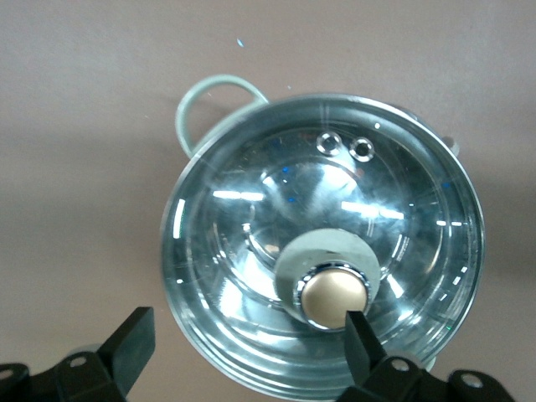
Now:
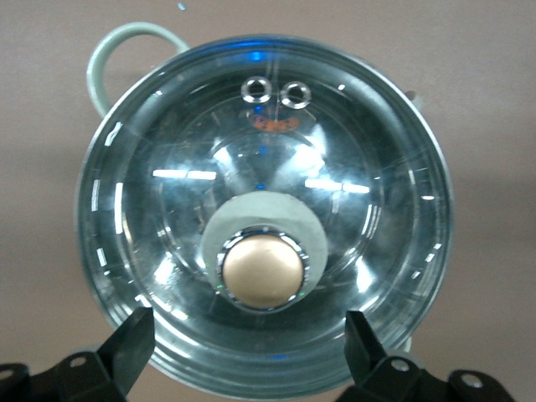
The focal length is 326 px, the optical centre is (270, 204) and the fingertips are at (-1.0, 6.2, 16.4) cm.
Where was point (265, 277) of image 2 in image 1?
[337, 303]
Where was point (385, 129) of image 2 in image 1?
[424, 169]
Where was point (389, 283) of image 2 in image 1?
[419, 304]
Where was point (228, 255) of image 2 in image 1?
[307, 285]
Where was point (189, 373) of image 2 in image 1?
[246, 375]
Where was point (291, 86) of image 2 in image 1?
[359, 142]
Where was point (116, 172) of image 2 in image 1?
[194, 199]
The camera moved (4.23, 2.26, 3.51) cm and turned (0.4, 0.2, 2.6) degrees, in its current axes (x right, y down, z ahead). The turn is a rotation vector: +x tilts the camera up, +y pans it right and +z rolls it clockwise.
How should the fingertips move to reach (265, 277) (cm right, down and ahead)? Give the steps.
Match in image 1: (337, 303)
Lens distortion: small
Corrected for the turn = (337, 303) rotated by (-0.4, -0.2, -2.6) degrees = (340, 302)
Shift in x = 340 - 265 = 75 px
Pixels from centre = 340 - 270 = 70 px
Depth = (focal length * move right - pixels from centre * move ahead) / shift = (326 * 4.23 - 70 * 3.51) / 75 = (1378.98 - 245.7) / 75 = 1133.28 / 75 = 15.1 cm
Right of the camera = (x - centre x) * depth / focal length = (265 - 270) * 15.1 / 326 = -0.2 cm
Down from the camera = (y - centre y) * depth / focal length = (277 - 204) * 15.1 / 326 = 3.4 cm
Offset = (right, down, depth) - fingertips = (-0.2, 3.4, 15.1) - (-1.0, 6.2, 16.4) = (0.8, -2.8, -1.3) cm
Would the fingertips close on that exact spot? no
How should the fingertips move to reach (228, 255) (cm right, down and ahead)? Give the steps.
Match in image 1: (307, 285)
Lens distortion: small
Corrected for the turn = (307, 285) rotated by (-0.4, -0.2, -2.6) degrees = (310, 286)
Shift in x = 310 - 228 = 82 px
Pixels from centre = 310 - 270 = 40 px
Depth = (focal length * move right - pixels from centre * move ahead) / shift = (326 * 4.23 - 40 * 3.51) / 82 = (1378.98 - 140.4) / 82 = 1238.58 / 82 = 15.1 cm
Right of the camera = (x - centre x) * depth / focal length = (228 - 270) * 15.1 / 326 = -1.9 cm
Down from the camera = (y - centre y) * depth / focal length = (255 - 204) * 15.1 / 326 = 2.4 cm
Offset = (right, down, depth) - fingertips = (-1.9, 2.4, 15.1) - (-1.0, 6.2, 16.4) = (-0.9, -3.8, -1.3) cm
Would the fingertips close on that exact spot? no
